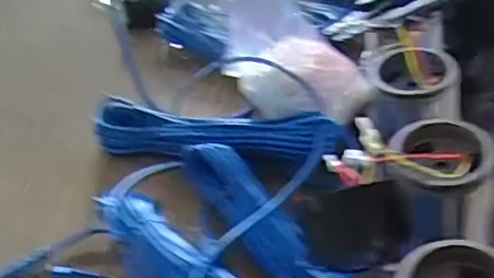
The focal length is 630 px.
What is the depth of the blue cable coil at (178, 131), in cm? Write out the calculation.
Opposite edges: (95, 124), (340, 144)
Physical span ≈ 33.0 cm
Apparent span = √((340 − 95)² + (144 − 124)²) = 246 px
Depth = focal length × physical span / apparent span = 630 × 33.0 / 246 = 84.5 cm
